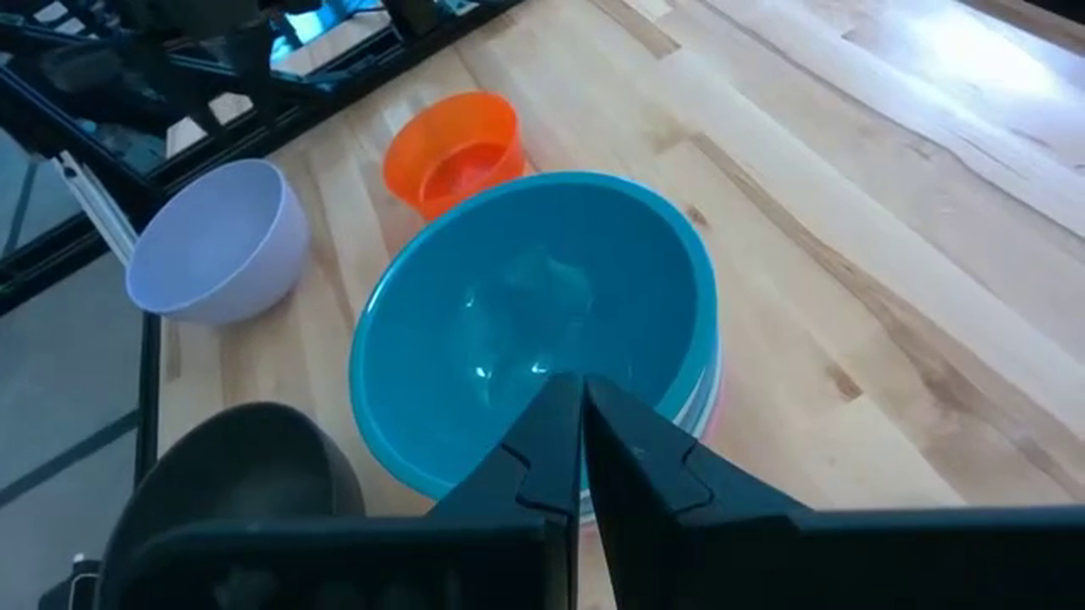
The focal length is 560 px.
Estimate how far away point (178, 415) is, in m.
0.445
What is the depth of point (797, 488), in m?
0.276
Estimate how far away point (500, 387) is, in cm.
29.2
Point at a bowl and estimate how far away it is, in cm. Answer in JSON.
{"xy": [216, 265], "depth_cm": 47.9}
